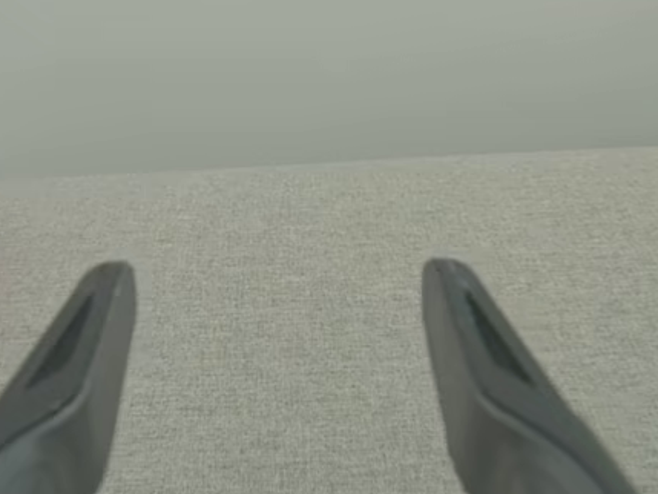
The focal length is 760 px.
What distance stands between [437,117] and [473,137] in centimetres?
3.9

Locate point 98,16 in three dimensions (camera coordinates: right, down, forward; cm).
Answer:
(-20.2, -20.4, 63.6)

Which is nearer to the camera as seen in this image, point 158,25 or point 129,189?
point 129,189

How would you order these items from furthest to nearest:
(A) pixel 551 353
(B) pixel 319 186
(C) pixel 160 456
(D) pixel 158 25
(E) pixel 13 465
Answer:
1. (D) pixel 158 25
2. (B) pixel 319 186
3. (A) pixel 551 353
4. (C) pixel 160 456
5. (E) pixel 13 465

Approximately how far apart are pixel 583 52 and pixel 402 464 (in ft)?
1.580

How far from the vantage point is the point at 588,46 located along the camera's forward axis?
0.644 meters

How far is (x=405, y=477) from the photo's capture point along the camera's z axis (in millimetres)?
271

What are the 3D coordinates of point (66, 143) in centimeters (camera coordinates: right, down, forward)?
(-26.1, -10.4, 72.0)

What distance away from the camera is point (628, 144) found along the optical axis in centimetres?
70.1

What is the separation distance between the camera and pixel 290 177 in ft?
1.507

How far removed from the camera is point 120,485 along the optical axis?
0.268 metres

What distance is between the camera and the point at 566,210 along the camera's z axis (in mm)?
408

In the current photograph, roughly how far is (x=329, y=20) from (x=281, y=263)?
13.02 inches

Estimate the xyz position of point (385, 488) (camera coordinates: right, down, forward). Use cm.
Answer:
(1.9, 8.5, 26.6)

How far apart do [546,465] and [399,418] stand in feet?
0.717

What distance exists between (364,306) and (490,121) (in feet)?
1.302

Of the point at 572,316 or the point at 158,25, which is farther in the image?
the point at 158,25

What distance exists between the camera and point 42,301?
35.2 cm

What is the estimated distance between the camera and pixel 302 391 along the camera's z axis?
30.2 centimetres

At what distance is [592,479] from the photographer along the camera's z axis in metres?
0.075

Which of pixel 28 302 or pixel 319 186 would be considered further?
pixel 319 186

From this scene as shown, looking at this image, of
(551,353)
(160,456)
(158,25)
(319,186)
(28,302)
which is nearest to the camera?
(160,456)

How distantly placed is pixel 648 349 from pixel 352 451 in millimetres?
131
